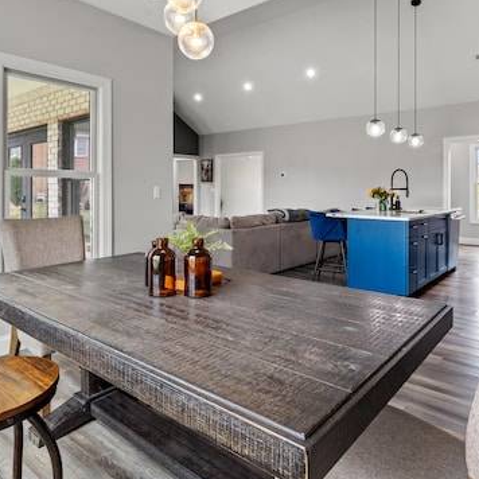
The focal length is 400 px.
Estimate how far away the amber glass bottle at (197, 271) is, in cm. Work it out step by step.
Edges: (198, 236), (197, 298)
Physical size ≈ 22.8 cm
Size in the image = √((198 − 197)² + (298 − 236)²) = 62 px
Depth = focal length × physical size ÷ size in the image = 400 × 22.8 ÷ 62 = 147.1 cm
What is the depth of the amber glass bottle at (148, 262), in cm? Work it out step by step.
Edges: (155, 238), (145, 285)
Physical size ≈ 18.5 cm
Size in the image = √((155 − 145)² + (285 − 238)²) = 48 px
Depth = focal length × physical size ÷ size in the image = 400 × 18.5 ÷ 48 = 154.2 cm
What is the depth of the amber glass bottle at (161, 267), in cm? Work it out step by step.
Edges: (161, 237), (161, 296)
Physical size ≈ 22.1 cm
Size in the image = 296 − 237 = 59 px
Depth = focal length × physical size ÷ size in the image = 400 × 22.1 ÷ 59 = 149.8 cm
